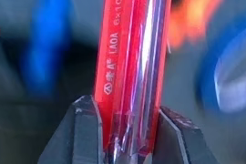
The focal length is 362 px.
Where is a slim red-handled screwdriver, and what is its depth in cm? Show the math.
Pixel: (130, 58)
Opposite edges: (96, 83), (161, 90)
Apparent size = √((161 − 96)² + (90 − 83)²) = 65 px
Actual size ≈ 2.2 cm
Depth = focal length × actual size / apparent size = 362 × 2.2 / 65 = 12.3 cm
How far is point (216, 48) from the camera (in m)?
0.35
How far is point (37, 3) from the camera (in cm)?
24.9
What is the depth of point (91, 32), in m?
0.28
